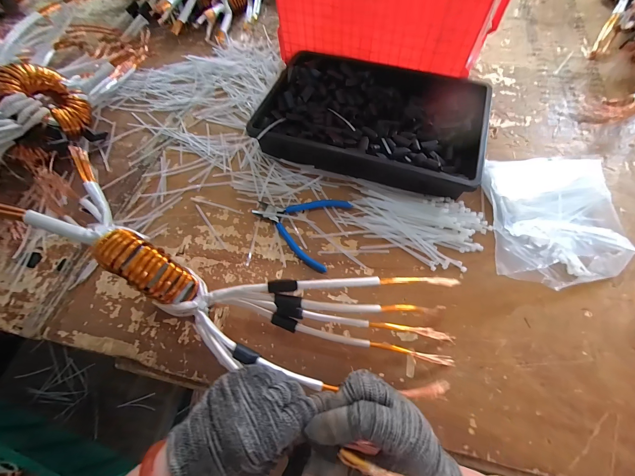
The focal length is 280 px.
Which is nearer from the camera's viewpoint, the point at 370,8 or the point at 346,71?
the point at 370,8

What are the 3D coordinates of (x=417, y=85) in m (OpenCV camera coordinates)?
(0.195, -0.297, 0.551)

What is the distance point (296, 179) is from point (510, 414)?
1.394 ft

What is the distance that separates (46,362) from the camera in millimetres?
921

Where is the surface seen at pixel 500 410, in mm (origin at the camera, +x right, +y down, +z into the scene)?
(207, 195, 319)

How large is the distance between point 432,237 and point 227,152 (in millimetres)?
384

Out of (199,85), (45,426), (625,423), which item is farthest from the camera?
(45,426)

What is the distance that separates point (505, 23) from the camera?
27.68 inches

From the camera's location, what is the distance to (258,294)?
32.0 centimetres

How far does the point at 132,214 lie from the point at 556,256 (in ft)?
2.11

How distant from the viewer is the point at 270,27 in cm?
73.0

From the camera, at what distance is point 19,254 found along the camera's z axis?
0.42 m

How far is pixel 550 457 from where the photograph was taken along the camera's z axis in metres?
0.30

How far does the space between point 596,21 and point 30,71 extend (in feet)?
3.98

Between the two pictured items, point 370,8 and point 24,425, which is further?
point 24,425

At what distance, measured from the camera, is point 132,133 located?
1.811 ft

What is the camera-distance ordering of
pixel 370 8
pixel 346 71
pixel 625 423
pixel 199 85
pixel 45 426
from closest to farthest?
pixel 625 423 < pixel 370 8 < pixel 346 71 < pixel 199 85 < pixel 45 426

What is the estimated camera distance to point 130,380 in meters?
0.88

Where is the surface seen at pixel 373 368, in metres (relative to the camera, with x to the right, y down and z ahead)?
(0.069, 0.160, 0.347)

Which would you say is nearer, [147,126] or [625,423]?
[625,423]

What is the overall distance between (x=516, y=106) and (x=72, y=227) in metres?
0.75

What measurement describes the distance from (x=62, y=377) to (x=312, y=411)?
1081 millimetres

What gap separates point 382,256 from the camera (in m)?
0.41
